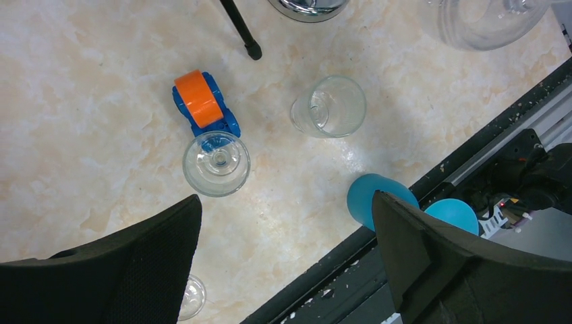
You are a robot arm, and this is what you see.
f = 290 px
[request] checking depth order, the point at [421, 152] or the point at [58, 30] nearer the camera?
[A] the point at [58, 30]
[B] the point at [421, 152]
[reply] A
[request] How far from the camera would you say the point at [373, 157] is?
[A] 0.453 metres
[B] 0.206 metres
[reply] A
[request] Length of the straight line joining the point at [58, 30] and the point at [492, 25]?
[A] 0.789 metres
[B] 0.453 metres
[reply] B
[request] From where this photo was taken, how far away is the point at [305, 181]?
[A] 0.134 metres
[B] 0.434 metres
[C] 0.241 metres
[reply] B
